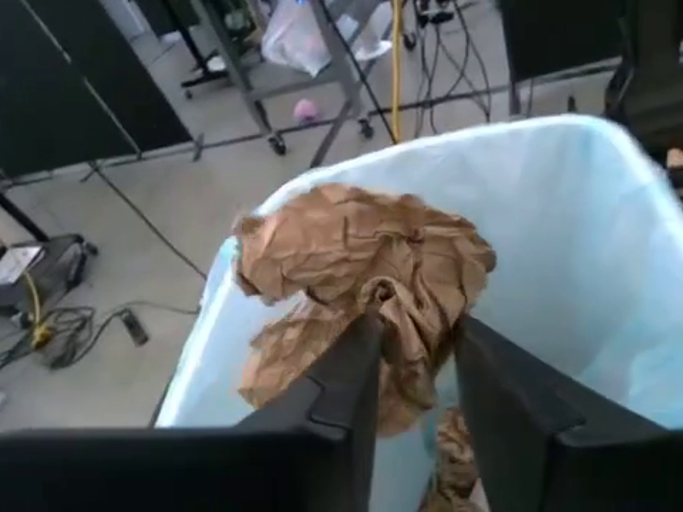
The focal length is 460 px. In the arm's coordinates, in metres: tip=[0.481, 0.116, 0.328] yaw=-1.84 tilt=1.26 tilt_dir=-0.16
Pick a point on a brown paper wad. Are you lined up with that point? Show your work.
Brown paper wad: at (356, 278)
Spot straight below the gripper: (425, 341)
Error right in the image ≈ -0.010 m
Error up in the image ≈ 0.008 m
Image right, in the arm's axes = (cos(yaw), sin(yaw)) = (cos(-1.84), sin(-1.84)) = (-0.266, -0.964)
Image up, in the arm's axes = (-sin(yaw), cos(yaw)) = (0.964, -0.266)
Move = error right * image right + error up * image up = -0.010 * (-0.266, -0.964) + 0.008 * (0.964, -0.266) = (0.010, 0.008) m
Target = tip + move = (0.481, 0.116) + (0.010, 0.008) = (0.491, 0.124) m
Length of the move = sqrt(0.010^2 + 0.008^2) = 0.013 m
Lined up (within 0.02 m)? 0.013 < 0.02, so yes
